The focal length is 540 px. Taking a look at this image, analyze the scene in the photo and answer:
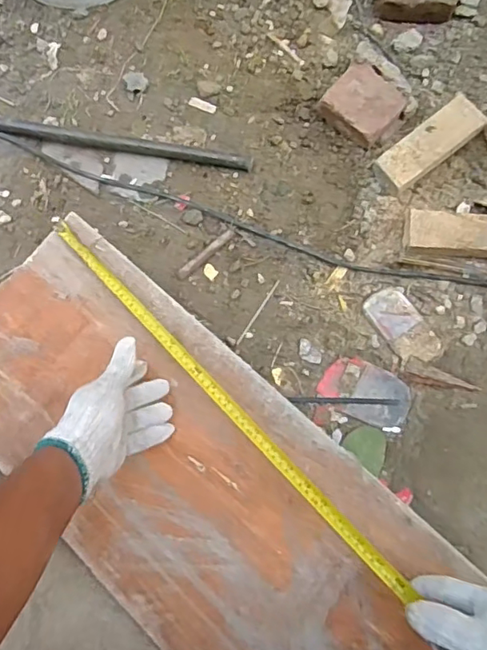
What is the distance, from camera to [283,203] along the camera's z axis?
0.81 m

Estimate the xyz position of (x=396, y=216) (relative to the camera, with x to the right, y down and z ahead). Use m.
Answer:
(0.225, -0.162, 0.801)

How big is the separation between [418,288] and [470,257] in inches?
3.24

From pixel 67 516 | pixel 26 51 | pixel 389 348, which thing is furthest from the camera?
pixel 26 51

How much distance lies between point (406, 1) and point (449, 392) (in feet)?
1.97

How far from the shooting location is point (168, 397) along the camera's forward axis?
0.70 meters

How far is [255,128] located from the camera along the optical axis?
2.721 ft

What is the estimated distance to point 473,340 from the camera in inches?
30.00

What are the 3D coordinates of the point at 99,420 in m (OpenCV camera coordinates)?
(-0.146, 0.096, 0.553)

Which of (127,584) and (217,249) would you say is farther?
(217,249)

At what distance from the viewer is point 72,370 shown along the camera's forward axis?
0.72m

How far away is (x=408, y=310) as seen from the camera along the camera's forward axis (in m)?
0.77

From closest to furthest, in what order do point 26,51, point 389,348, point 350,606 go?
point 350,606 → point 389,348 → point 26,51

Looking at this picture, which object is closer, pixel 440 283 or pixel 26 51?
pixel 440 283

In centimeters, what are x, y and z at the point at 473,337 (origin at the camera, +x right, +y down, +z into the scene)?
(31.5, 1.6, 76.5)

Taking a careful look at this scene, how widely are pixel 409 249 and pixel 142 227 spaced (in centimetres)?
38.9

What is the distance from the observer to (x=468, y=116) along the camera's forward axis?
2.580 feet

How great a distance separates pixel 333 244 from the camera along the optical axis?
79.5 cm

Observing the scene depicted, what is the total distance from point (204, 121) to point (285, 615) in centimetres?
68.2

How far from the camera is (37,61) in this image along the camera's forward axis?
0.85 metres

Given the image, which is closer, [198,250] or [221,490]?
[221,490]

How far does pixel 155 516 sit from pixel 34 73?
70.4 centimetres

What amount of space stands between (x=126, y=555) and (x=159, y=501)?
0.07 metres
